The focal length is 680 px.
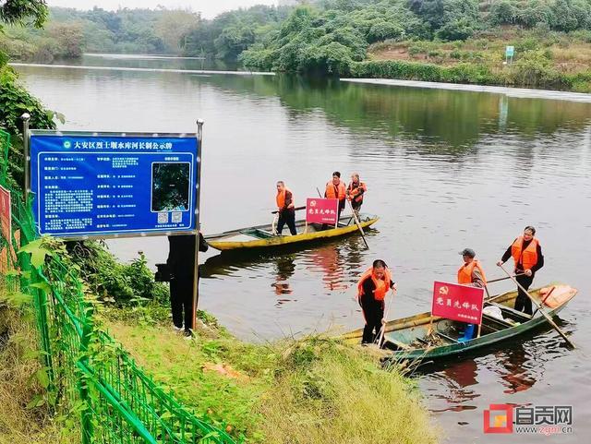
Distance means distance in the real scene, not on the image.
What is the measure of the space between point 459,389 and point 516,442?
1559mm

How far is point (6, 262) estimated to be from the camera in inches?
305

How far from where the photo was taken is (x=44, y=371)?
5.62 metres

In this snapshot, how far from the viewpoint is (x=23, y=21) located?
517 inches

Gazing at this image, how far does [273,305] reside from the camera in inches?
582

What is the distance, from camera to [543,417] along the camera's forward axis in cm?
1069

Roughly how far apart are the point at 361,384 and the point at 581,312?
8.70 meters

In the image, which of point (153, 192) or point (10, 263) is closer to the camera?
point (10, 263)

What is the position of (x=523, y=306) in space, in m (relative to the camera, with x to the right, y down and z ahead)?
(4.69, 1.75, 14.02)

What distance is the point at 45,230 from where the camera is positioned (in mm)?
8250

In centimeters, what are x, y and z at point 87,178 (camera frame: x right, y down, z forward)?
(-253, -53, 829)

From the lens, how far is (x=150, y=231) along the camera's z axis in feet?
29.1

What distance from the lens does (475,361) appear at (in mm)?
12156

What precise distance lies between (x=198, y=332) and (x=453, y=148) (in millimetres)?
29005

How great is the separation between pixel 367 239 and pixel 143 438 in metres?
16.8

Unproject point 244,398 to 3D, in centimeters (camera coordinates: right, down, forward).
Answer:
(-51, 175, 677)

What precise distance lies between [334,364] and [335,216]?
11.2m

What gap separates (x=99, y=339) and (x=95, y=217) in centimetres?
414

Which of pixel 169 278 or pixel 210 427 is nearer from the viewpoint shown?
pixel 210 427

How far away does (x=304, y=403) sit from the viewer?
772cm

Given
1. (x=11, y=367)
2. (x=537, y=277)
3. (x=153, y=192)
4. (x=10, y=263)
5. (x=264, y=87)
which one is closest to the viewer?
(x=11, y=367)

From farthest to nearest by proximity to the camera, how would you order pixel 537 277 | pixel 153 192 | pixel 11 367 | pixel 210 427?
pixel 537 277 > pixel 153 192 > pixel 11 367 > pixel 210 427

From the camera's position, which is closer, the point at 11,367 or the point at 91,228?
the point at 11,367
